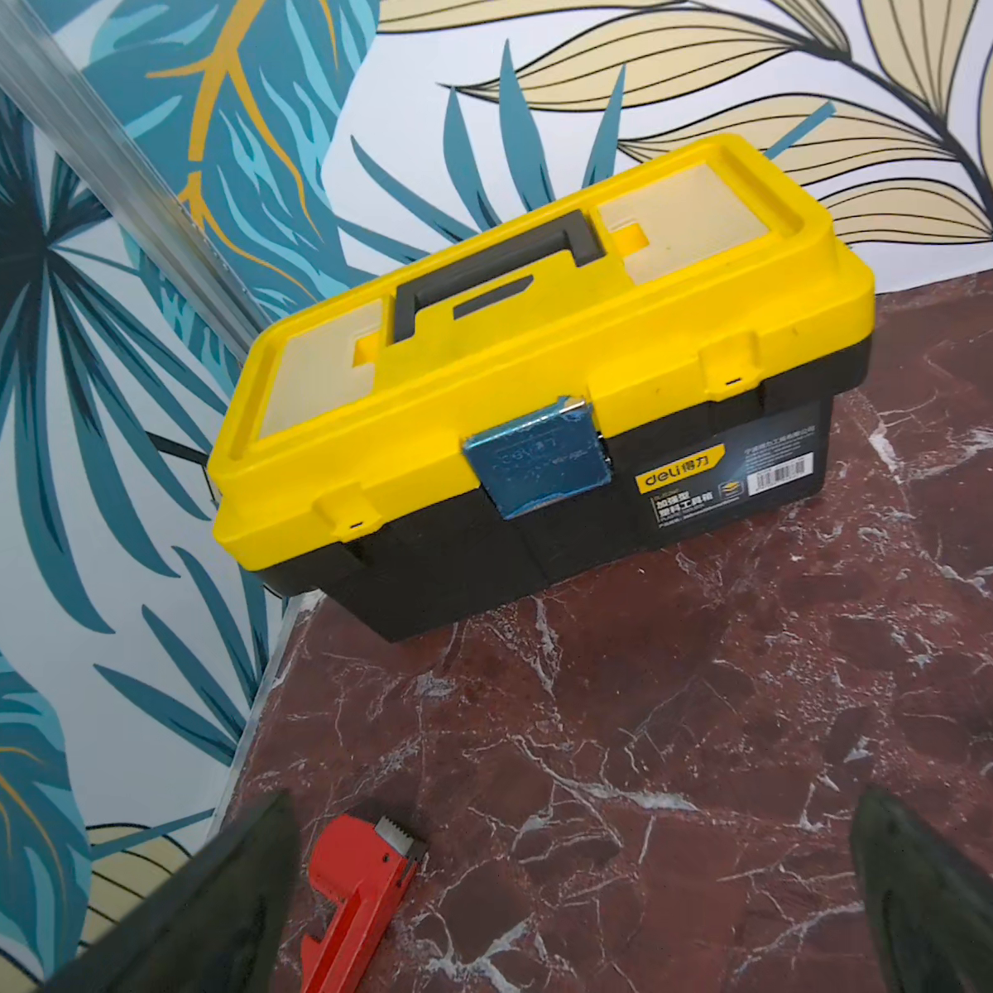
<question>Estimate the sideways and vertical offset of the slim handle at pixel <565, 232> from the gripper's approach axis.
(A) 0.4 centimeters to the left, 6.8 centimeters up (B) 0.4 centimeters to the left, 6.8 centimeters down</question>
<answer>A</answer>
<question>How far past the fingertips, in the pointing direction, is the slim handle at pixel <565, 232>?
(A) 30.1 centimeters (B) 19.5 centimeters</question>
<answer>A</answer>
